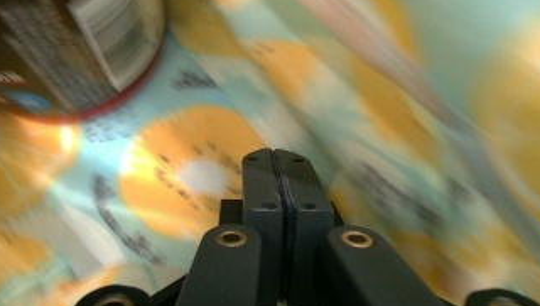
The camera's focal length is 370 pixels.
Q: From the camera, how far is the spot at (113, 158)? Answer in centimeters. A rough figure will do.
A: The spot at (113, 158) sits 14 cm from the camera.
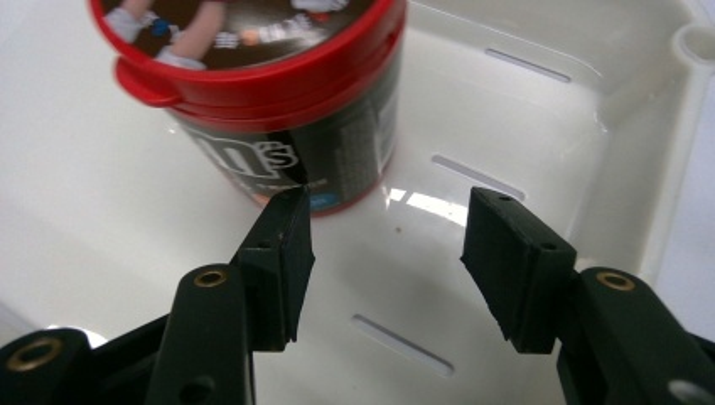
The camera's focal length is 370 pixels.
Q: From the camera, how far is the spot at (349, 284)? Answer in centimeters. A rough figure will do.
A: The spot at (349, 284) sits 12 cm from the camera.
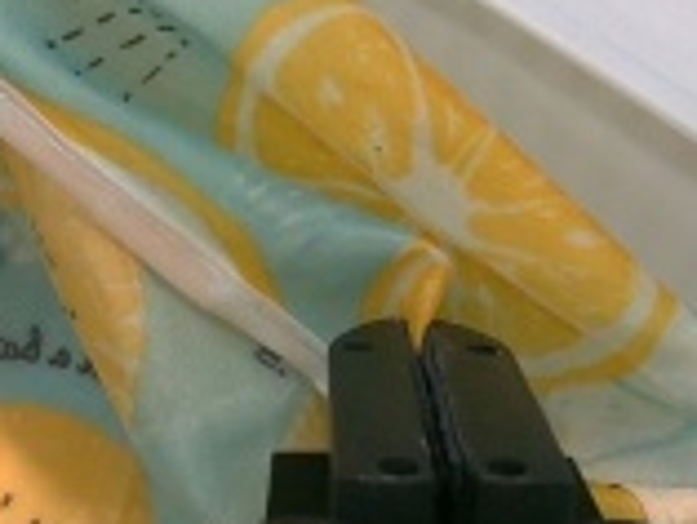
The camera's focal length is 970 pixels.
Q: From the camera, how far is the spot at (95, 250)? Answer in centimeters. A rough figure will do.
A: The spot at (95, 250) sits 11 cm from the camera.
